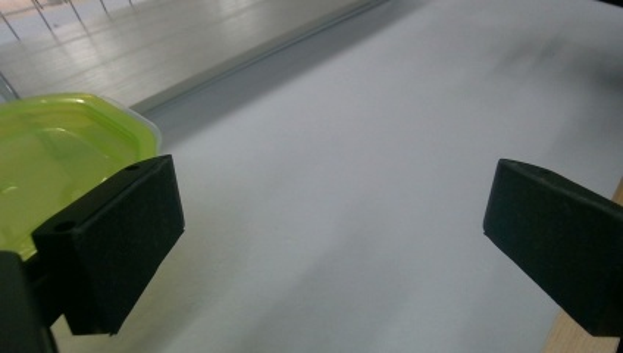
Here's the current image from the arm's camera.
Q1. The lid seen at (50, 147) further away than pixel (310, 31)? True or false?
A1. False

